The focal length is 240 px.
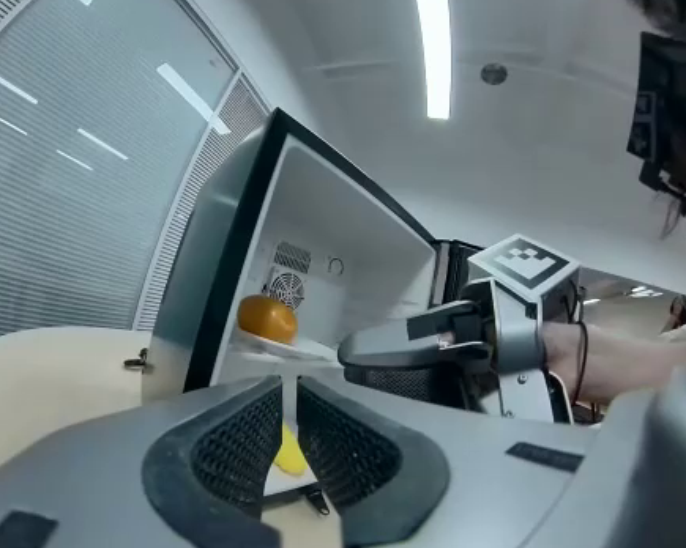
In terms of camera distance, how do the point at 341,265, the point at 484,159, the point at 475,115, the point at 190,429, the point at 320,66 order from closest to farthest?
1. the point at 190,429
2. the point at 341,265
3. the point at 320,66
4. the point at 475,115
5. the point at 484,159

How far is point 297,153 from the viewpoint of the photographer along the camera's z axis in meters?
0.232

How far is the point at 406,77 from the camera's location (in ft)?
6.168

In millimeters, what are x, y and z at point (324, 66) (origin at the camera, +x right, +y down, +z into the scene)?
(-82, -1970, 1816)

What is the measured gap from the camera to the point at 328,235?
475 mm

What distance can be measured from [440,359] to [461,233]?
8.834 feet

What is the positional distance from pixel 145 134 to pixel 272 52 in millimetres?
1336

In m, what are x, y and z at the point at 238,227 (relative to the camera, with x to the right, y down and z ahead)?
(-0.088, -0.040, 0.186)

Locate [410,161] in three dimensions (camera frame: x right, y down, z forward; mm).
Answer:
(893, -1389, 2843)

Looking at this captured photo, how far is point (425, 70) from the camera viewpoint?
139.8cm

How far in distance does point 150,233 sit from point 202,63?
3.321 ft

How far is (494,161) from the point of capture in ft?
8.316

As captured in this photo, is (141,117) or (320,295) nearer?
(320,295)

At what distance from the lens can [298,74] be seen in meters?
1.730

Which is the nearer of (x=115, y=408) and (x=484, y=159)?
(x=115, y=408)

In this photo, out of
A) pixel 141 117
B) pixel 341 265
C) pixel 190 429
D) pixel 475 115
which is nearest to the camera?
pixel 190 429

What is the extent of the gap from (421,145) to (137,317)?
330.1 cm

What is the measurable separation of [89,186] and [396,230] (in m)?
1.127

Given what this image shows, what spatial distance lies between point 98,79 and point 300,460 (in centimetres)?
137.4

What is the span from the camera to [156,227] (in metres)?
0.905

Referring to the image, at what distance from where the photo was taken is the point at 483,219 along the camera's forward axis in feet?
8.114

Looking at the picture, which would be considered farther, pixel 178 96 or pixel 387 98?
pixel 387 98

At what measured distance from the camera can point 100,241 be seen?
0.670 m
